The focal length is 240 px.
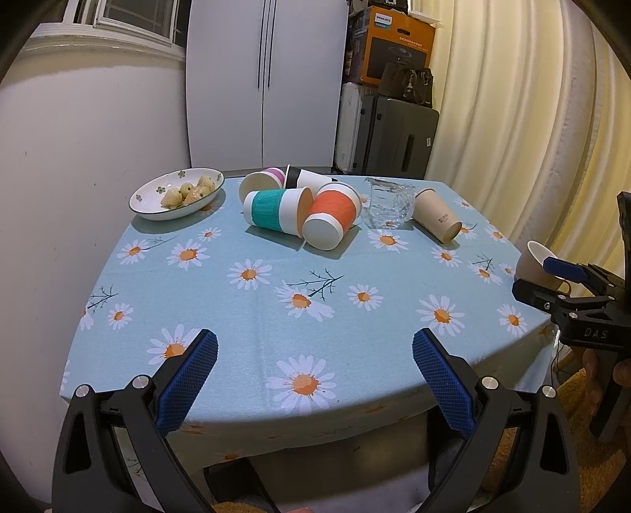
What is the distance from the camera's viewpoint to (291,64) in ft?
3.696

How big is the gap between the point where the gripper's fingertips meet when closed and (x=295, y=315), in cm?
13.0

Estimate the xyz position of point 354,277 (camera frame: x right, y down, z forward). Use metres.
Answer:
(0.048, 0.016, 0.309)

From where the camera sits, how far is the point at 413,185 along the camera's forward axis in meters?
0.583

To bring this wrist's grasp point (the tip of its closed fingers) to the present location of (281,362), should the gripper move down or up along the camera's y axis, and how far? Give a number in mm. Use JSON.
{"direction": "down", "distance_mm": 57}

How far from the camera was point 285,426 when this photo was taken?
0.183m

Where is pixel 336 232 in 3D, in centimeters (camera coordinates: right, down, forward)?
(2.6, -4.2, 31.3)

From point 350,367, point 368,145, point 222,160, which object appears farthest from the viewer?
point 222,160

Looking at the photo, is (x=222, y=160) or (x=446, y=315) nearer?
(x=446, y=315)

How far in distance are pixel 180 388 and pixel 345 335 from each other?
0.193 metres

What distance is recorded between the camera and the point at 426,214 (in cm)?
38.7

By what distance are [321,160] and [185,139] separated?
38.07 inches

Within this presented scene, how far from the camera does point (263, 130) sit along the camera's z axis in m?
1.395

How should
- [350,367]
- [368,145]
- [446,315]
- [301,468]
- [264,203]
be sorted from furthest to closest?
[368,145]
[301,468]
[264,203]
[446,315]
[350,367]

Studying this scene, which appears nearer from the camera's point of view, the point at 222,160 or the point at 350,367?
the point at 350,367

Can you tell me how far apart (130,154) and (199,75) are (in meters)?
0.814

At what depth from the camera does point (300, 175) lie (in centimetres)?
39.3

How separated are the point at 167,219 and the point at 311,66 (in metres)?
1.426

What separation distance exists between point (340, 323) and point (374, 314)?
0.042 metres

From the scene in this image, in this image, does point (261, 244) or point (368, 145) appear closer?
point (261, 244)

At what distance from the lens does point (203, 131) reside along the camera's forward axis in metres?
1.285

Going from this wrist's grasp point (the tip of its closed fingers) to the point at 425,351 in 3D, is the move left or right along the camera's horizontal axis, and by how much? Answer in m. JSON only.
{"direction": "right", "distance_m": 0.048}

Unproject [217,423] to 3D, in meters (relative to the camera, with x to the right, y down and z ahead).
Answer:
(-0.085, 0.136, 0.163)

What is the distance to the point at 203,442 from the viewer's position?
0.606 ft

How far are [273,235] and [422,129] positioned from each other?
3.888 ft

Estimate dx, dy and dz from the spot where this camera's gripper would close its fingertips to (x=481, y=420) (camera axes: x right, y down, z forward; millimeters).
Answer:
(47, 10, -83)

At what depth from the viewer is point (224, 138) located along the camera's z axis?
1361mm
